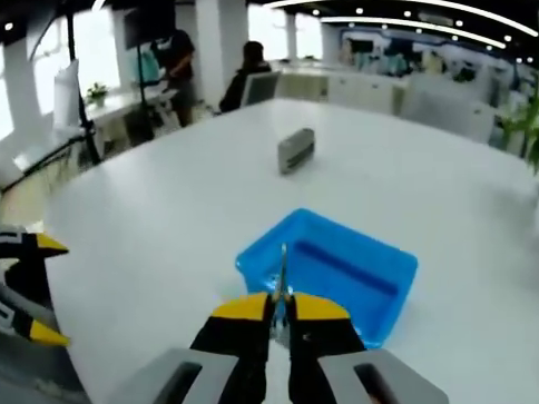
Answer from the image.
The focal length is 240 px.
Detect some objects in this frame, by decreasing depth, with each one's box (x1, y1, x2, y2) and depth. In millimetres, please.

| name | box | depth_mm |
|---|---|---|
| green potted plant | [453, 68, 476, 82] | 3679 |
| green potted plant | [87, 82, 108, 107] | 2128 |
| office chair | [241, 72, 281, 107] | 1743 |
| blue plastic tray | [236, 209, 418, 348] | 258 |

